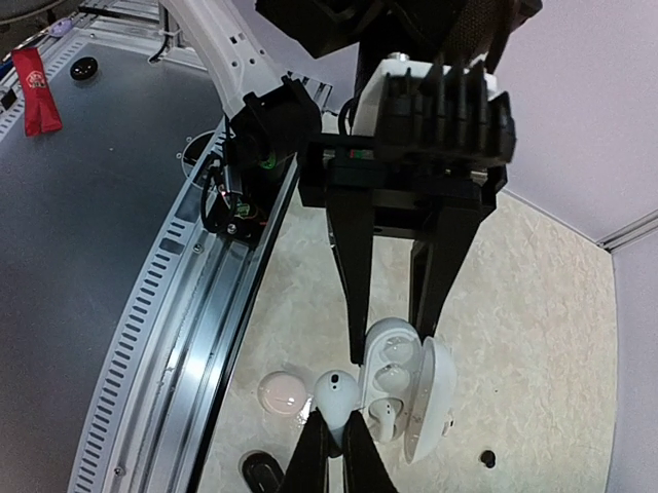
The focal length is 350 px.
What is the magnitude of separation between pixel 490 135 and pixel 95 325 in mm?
407

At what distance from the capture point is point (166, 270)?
37.1 cm

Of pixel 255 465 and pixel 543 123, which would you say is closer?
pixel 255 465

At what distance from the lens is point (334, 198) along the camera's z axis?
148mm

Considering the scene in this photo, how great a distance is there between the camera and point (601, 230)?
2.097ft

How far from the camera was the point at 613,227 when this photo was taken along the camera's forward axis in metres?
0.618

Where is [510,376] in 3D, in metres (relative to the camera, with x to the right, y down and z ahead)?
(0.261, 0.191, 0.440)

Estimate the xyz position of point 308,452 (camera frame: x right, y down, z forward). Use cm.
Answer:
(-0.5, 4.8, 7.1)

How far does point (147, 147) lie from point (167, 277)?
7.43 inches

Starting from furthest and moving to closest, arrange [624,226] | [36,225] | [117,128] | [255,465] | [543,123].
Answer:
1. [624,226]
2. [543,123]
3. [117,128]
4. [36,225]
5. [255,465]

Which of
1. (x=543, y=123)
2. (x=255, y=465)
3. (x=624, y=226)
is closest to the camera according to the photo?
(x=255, y=465)

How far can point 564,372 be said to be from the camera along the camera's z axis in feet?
1.543

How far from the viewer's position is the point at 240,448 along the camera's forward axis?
32.2 cm

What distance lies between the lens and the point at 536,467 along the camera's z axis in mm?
394

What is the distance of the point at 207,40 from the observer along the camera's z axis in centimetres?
29.1

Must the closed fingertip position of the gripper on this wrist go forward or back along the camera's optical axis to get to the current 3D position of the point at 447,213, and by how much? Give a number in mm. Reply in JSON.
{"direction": "forward", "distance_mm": 52}

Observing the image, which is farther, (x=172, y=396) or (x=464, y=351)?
(x=464, y=351)

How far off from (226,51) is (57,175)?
29.4 cm

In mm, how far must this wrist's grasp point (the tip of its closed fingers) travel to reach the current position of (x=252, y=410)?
292

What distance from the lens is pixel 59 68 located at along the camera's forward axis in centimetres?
42.5

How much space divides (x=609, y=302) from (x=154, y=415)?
2.664 ft

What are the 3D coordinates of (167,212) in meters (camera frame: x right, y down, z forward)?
(-0.200, -0.040, 0.397)

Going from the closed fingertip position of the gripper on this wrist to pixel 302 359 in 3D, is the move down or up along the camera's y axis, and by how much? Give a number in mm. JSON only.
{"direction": "down", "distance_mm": 76}

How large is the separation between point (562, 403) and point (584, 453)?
124 millimetres

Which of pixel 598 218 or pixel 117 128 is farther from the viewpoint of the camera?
pixel 598 218

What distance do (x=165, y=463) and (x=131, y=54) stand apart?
1.996 ft

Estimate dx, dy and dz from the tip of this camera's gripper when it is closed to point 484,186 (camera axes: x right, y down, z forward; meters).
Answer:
(0.075, -0.082, 0.068)
